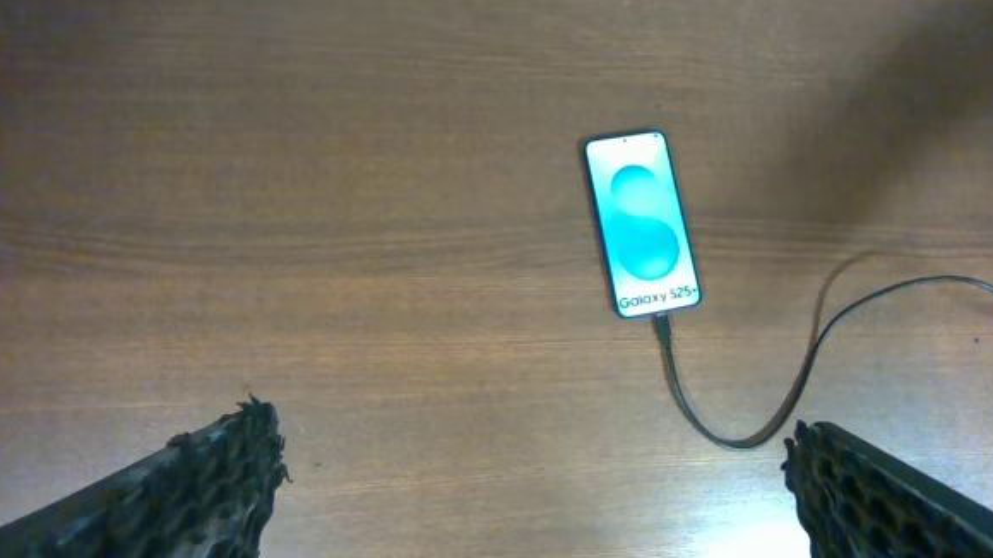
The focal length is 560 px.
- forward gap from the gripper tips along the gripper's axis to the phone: 394 mm.
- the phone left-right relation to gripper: Right.
